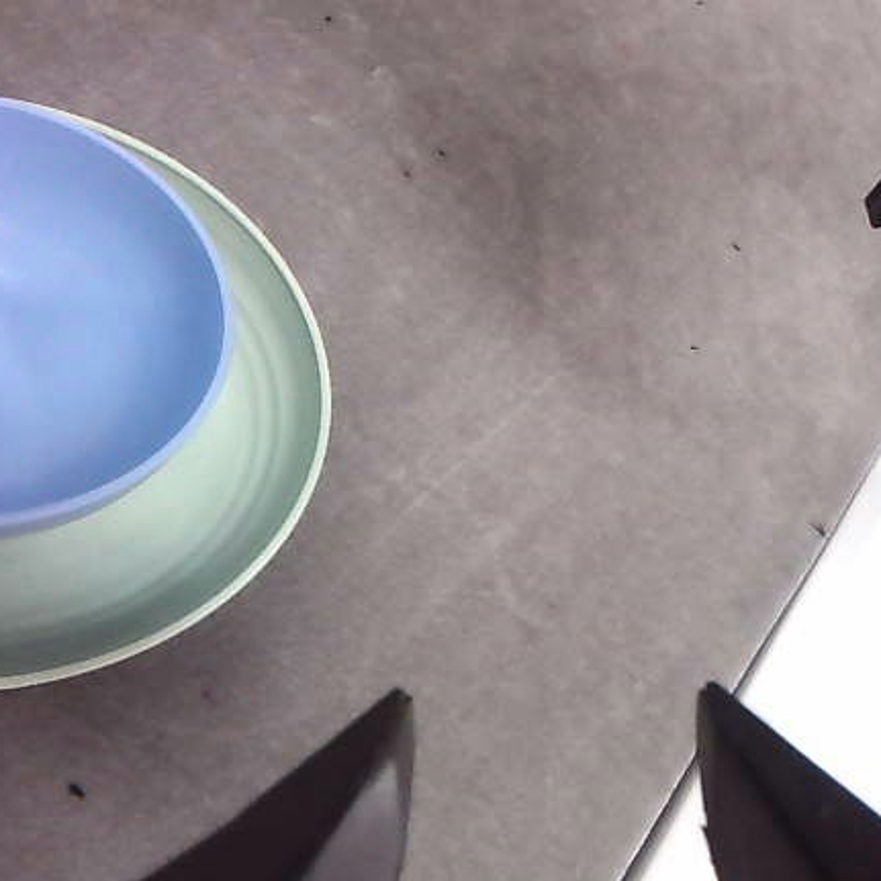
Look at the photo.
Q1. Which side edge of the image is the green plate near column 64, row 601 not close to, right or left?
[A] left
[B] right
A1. B

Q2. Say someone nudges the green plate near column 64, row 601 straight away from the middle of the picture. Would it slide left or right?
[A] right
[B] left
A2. B

